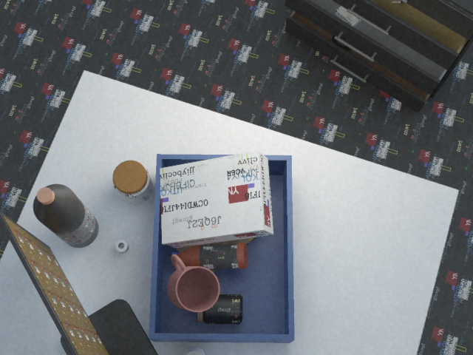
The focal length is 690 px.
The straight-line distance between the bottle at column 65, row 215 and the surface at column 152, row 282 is 0.24 m.
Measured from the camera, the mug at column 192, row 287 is 1.48 m away.
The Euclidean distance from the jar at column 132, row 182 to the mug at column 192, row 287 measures 0.27 m.
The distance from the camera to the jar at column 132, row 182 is 1.53 m.
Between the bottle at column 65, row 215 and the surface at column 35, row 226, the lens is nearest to the bottle at column 65, row 215.
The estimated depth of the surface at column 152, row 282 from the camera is 1.44 m.
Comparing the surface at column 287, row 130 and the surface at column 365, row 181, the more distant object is the surface at column 287, row 130.
